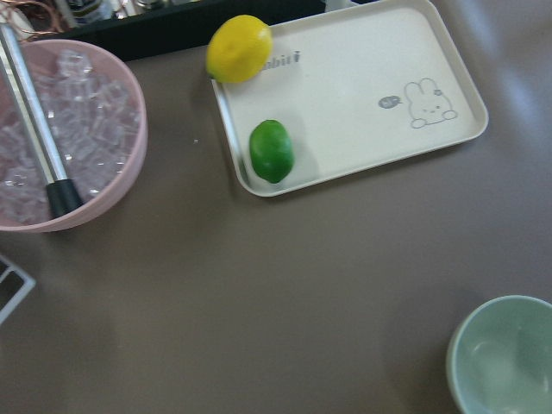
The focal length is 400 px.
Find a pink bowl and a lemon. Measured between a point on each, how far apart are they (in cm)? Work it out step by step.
Pink bowl: pixel (40, 53), depth ≈ 41.4 cm
Lemon: pixel (240, 47), depth ≈ 45.0 cm
Difference in the image plane ≈ 20.5 cm
Depth difference = 45.0 - 41.4 = 3.6 cm
Total distance = sqrt(difference in the image plane^2 + depth difference^2) = sqrt(20.5^2 + 3.6^2) = 20.8 cm
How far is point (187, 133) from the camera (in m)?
0.48
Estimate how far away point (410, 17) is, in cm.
53.4
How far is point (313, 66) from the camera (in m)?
0.51
